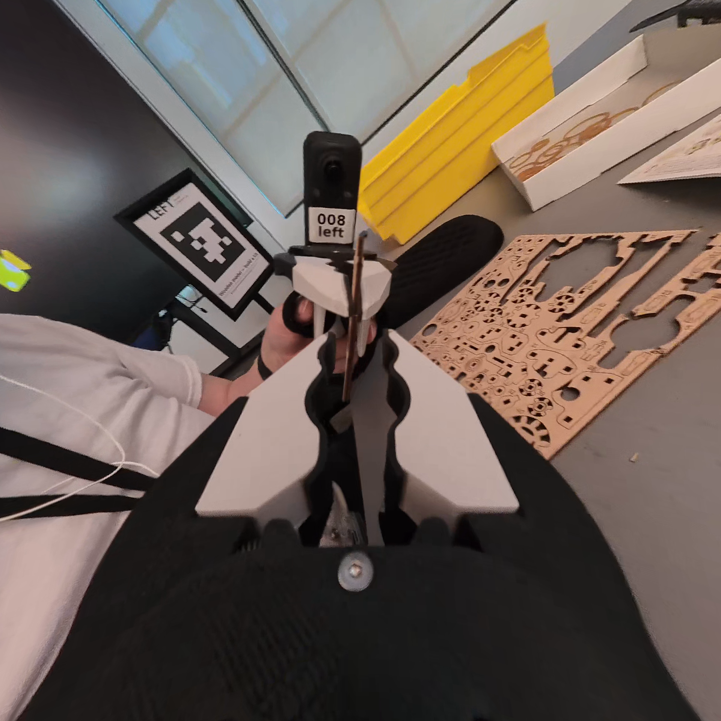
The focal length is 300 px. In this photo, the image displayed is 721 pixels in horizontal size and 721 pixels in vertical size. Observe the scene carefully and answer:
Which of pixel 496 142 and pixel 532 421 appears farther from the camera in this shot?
pixel 496 142

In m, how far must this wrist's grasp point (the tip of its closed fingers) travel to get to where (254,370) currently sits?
0.285

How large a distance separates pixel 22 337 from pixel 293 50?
9.475 ft

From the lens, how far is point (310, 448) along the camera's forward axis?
0.077 meters

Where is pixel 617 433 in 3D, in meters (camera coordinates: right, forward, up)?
(0.122, 0.143, -0.034)

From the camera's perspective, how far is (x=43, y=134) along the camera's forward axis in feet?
3.466

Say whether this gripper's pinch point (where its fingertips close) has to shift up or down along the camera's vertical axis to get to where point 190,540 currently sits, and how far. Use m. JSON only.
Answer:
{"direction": "down", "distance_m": 0.048}

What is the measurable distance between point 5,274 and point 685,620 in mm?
1961

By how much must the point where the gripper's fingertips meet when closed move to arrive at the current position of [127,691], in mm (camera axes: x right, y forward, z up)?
(-28, -114, -56)

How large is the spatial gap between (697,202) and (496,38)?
304.5cm

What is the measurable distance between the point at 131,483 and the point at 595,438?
30.6 cm

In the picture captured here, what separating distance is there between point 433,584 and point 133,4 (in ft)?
10.997

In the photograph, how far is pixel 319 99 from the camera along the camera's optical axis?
230.9 cm

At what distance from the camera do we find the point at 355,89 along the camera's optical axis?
7.542 feet

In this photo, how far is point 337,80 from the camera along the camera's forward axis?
2.262 m

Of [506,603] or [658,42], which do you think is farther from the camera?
[658,42]

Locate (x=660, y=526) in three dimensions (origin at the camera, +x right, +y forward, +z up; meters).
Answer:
(0.114, 0.116, -0.063)

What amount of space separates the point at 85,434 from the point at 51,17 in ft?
4.927

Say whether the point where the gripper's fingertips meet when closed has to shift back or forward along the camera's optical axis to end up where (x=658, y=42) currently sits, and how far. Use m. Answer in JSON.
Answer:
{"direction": "forward", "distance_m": 0.163}

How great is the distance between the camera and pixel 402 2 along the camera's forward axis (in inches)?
82.01

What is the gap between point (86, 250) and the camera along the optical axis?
1251mm

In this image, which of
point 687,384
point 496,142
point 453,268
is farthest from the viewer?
point 496,142

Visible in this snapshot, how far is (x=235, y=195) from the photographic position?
251.3 cm

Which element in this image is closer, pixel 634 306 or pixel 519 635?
pixel 519 635

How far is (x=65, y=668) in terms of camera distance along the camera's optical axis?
43mm

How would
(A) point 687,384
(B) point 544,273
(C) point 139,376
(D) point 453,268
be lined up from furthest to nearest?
(C) point 139,376
(D) point 453,268
(B) point 544,273
(A) point 687,384

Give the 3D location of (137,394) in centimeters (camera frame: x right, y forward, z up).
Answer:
(-22.3, 30.2, -3.4)
